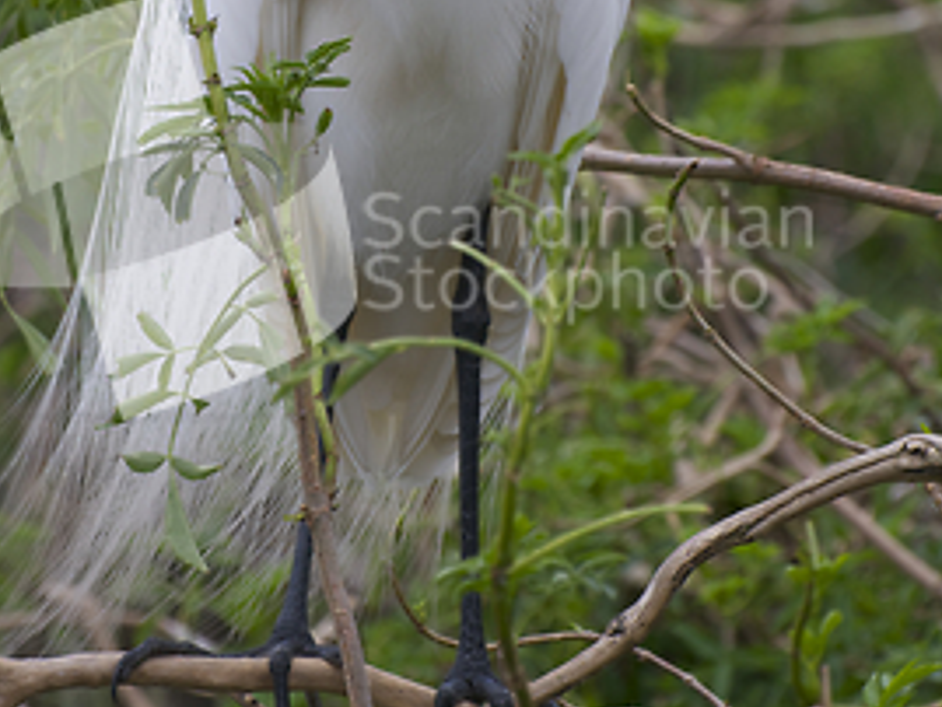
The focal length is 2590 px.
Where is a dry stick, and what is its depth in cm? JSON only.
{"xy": [723, 341], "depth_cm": 123.7}
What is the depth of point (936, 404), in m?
1.451
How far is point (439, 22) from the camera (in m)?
1.322
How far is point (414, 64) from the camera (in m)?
1.366
